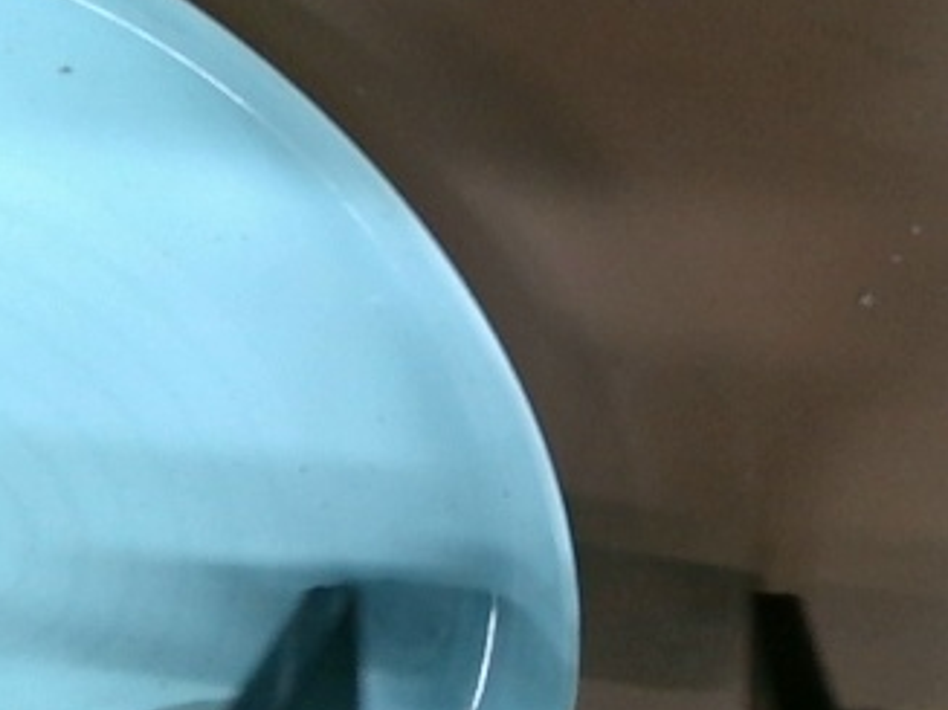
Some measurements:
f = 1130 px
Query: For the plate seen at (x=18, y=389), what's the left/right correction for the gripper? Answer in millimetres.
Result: Left by 71 mm.
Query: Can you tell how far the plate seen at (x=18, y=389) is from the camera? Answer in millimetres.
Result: Approximately 148 mm.
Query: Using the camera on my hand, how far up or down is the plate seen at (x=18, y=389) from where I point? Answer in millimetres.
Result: Up by 42 mm.
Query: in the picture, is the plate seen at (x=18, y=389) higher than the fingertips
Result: Yes.
